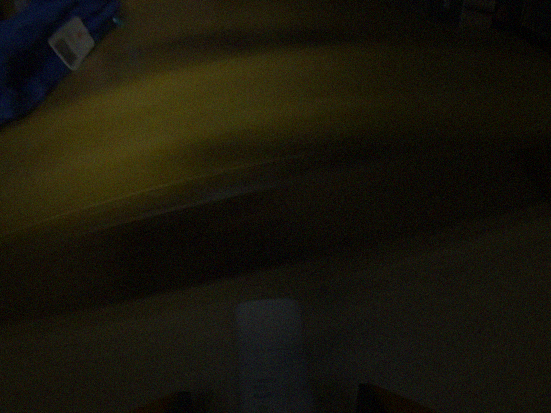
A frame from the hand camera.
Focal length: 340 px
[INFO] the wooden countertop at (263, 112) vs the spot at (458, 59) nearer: wooden countertop at (263, 112)
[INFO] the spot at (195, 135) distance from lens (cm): 13.6
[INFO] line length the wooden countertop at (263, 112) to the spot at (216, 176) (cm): 4.3
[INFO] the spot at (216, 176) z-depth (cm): 12.1
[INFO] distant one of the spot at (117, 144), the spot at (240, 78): spot at (240, 78)
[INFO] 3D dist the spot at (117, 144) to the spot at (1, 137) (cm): 10.7
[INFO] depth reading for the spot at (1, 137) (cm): 16.2
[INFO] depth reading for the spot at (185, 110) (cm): 14.9
